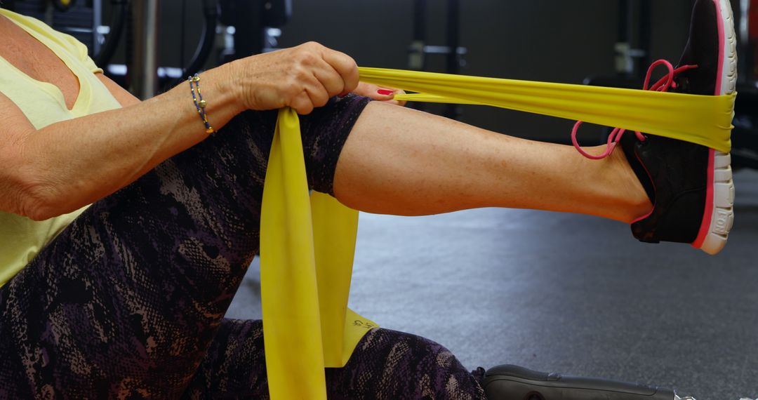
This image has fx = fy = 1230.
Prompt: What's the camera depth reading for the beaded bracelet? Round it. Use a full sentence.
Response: The beaded bracelet sits 1.2 m from the camera.

